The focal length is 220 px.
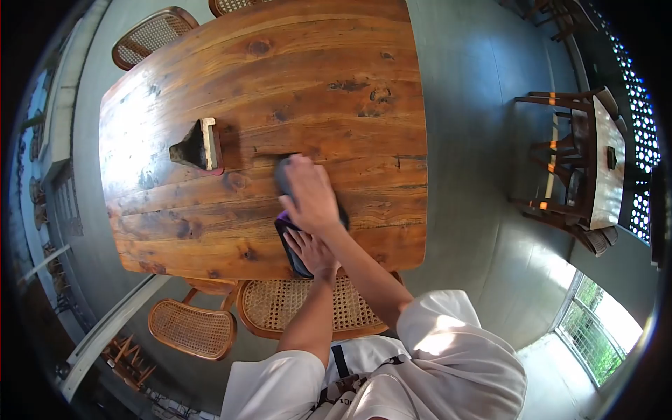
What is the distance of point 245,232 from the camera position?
520 millimetres

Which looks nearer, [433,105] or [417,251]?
[417,251]

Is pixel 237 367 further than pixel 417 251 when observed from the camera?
No

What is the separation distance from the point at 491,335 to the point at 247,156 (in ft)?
1.88

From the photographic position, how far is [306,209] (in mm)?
464

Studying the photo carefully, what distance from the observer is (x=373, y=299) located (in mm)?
389

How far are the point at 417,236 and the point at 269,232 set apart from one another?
0.39m

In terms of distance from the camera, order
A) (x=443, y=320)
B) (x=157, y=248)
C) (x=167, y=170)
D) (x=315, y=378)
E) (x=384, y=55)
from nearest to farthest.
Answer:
(x=315, y=378)
(x=443, y=320)
(x=384, y=55)
(x=167, y=170)
(x=157, y=248)

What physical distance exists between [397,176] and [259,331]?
0.56 metres

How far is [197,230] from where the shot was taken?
51.5 centimetres

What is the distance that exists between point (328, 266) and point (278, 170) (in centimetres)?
25.6

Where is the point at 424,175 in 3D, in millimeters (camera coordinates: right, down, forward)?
(211, -93, 490)

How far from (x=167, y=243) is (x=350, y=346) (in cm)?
63.6

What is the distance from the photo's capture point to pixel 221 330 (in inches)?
25.89

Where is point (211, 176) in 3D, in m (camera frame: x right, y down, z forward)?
(-0.323, -0.094, 0.476)

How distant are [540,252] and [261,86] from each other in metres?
2.53

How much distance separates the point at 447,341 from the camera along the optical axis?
0.720ft

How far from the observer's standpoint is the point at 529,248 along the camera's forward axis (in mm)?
1361

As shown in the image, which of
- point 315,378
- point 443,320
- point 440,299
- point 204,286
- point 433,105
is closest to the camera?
point 315,378

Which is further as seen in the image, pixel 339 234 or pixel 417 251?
pixel 417 251

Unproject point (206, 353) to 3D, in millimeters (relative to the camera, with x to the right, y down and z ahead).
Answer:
(-506, 541, 576)

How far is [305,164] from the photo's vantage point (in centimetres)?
45.9

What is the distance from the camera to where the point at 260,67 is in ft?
1.30
